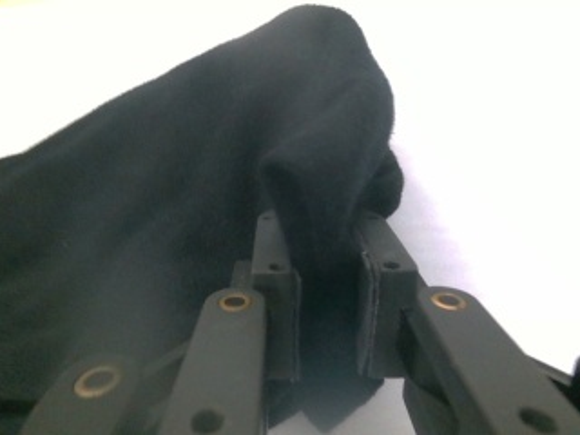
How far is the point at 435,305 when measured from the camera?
68 millimetres

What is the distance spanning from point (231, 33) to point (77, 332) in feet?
0.684

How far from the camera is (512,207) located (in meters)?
0.141

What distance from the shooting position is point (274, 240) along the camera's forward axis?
8.9 cm

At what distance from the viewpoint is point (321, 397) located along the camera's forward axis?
93mm

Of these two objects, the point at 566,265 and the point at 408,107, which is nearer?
the point at 566,265

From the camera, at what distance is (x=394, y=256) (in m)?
0.079

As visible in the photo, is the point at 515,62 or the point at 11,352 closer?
the point at 11,352

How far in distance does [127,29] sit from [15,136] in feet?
0.396

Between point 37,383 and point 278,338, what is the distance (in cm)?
10.7

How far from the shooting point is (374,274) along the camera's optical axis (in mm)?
76

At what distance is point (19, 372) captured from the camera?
0.139 m

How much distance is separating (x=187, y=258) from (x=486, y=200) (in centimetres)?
11.2

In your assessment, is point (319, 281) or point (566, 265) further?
point (566, 265)

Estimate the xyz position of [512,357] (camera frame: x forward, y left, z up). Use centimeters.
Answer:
(5.5, -3.1, -2.0)

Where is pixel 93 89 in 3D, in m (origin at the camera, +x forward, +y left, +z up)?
(0.266, 0.135, 0.088)

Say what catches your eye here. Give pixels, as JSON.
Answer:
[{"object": "black cloth", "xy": [124, 209]}]

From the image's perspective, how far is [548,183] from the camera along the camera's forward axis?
14.2 cm
